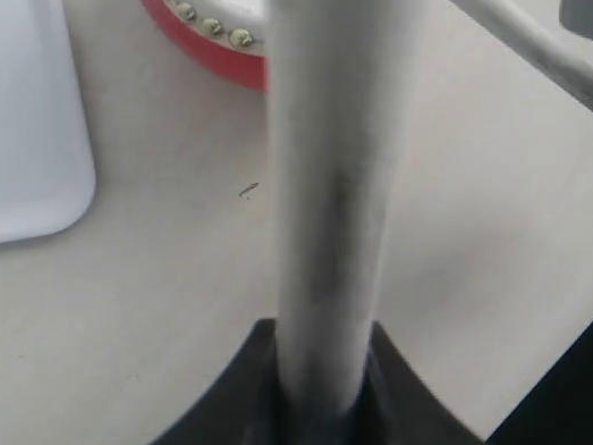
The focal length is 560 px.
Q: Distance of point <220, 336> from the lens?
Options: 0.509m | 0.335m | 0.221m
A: 0.335m
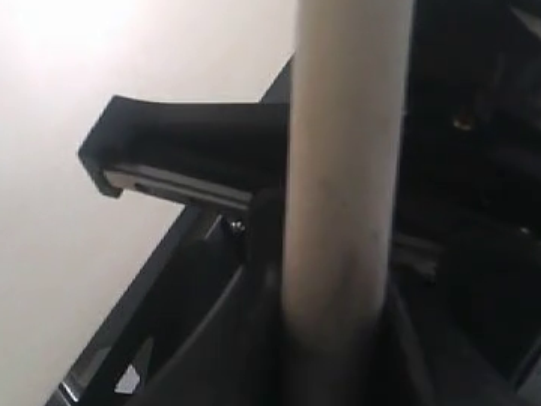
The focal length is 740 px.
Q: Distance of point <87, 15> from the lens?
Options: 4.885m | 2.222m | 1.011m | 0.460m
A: 0.460m
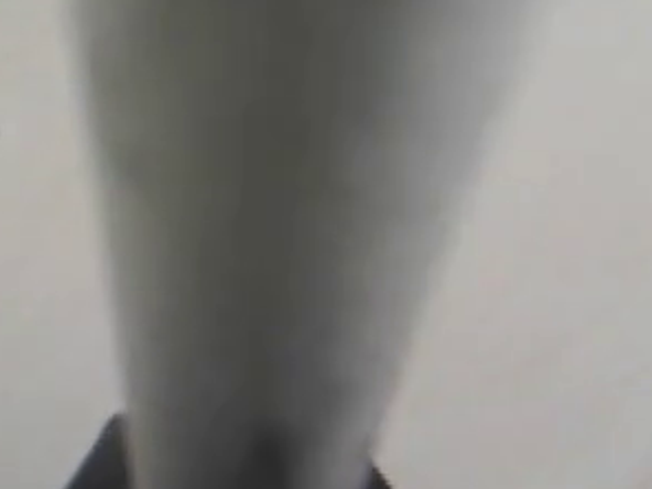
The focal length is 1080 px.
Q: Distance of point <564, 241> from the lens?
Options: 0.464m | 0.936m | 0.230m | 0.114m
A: 0.230m
